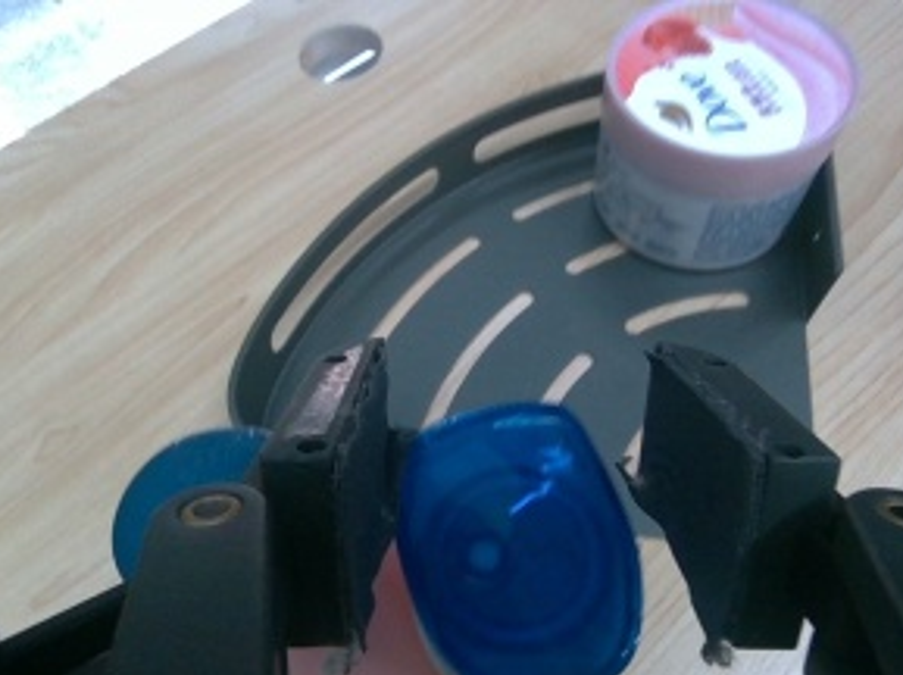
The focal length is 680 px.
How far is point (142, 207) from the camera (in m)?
0.353
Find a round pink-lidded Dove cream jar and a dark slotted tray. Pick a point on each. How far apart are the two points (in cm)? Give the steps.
Round pink-lidded Dove cream jar: pixel (729, 82), depth: about 26.1 cm
Dark slotted tray: pixel (467, 264), depth: about 31.8 cm
Offset in the image plane: about 11.8 cm
Depth offset = 31.8 - 26.1 = 5.7 cm
Distance = sqrt(offset in the image plane^2 + depth offset^2) = sqrt(11.8^2 + 5.7^2) = 13.1 cm
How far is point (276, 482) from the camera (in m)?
0.075
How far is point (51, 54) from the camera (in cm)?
137.6
